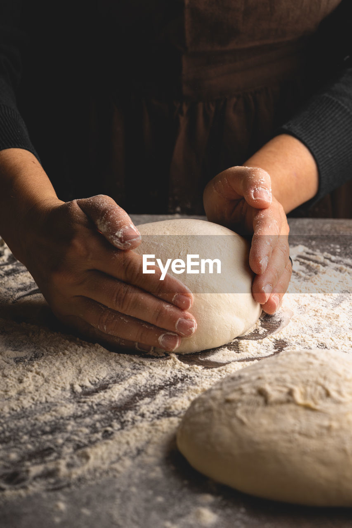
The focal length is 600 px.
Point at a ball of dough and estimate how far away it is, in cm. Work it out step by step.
Position in the image: (207, 289)
Endpoints: (177, 220), (237, 335)
Size in pixels = √((237 − 177)² + (335 − 220)²) = 130 px
True size ≈ 12.0 cm
Depth = focal length × true size / size in pixels = 600 × 12.0 / 130 = 55.4 cm
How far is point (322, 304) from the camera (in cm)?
61.5
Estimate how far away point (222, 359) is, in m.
0.53
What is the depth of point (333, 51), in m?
0.79
